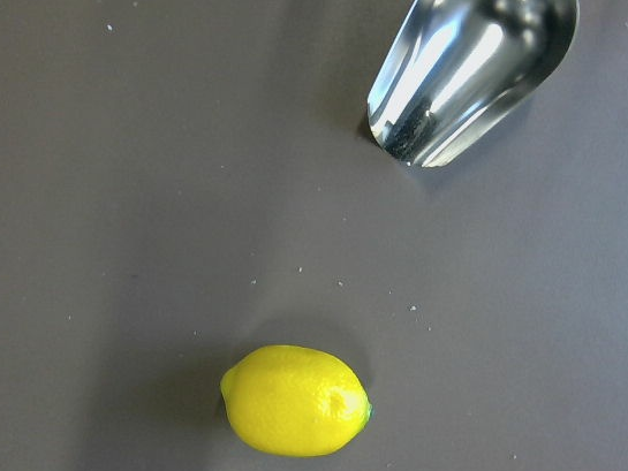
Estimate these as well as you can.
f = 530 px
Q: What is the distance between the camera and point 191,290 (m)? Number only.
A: 0.359
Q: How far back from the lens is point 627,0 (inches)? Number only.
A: 14.5
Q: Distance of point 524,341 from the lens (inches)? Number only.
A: 14.3
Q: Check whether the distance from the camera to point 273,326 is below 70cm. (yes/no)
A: Yes.
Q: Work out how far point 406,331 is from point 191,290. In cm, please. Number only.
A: 14.7
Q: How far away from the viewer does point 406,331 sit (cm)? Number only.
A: 36.1
